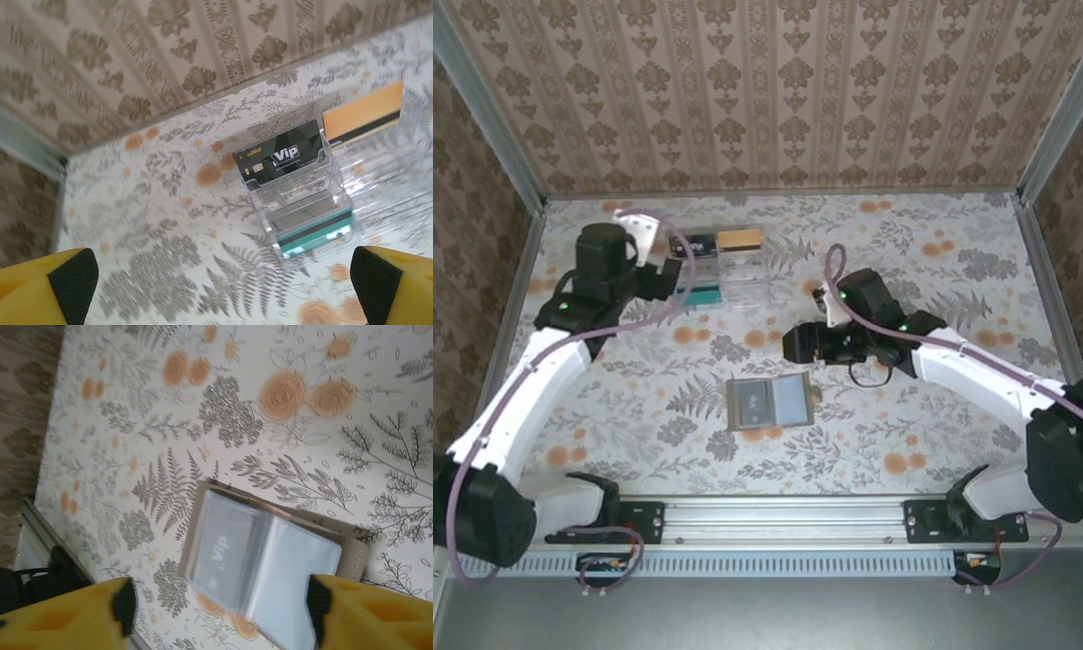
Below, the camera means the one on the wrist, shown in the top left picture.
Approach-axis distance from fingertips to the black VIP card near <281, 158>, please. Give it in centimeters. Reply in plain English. The fingertips would draw even with the black VIP card near <281, 158> after a forward move of 19.3 centimeters.
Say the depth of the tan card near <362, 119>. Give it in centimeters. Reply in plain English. The estimated depth of the tan card near <362, 119> from the camera is 28.0 centimeters.
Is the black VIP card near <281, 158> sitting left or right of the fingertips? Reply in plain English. In this image, the black VIP card near <281, 158> sits on the gripper's right.
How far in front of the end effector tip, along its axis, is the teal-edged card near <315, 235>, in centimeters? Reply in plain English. The remaining forward travel before the fingers are even with the teal-edged card near <315, 235> is 15.9 centimeters.
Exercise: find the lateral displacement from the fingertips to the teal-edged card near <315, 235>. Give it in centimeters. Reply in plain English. The horizontal offset in the image from the tool tip to the teal-edged card near <315, 235> is 10.5 centimeters to the right.
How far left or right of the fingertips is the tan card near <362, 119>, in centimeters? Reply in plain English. The left/right displacement of the tan card near <362, 119> relative to the tool tip is 15.1 centimeters to the right.
